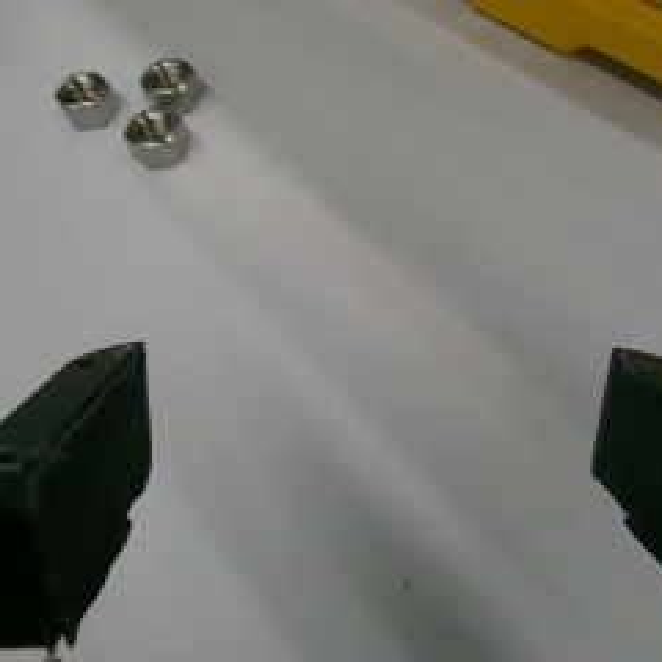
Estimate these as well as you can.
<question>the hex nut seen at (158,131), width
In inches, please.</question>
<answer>Approximately 0.8 inches.</answer>
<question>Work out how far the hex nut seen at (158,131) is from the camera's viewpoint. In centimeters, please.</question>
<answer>Approximately 24.0 centimeters.</answer>
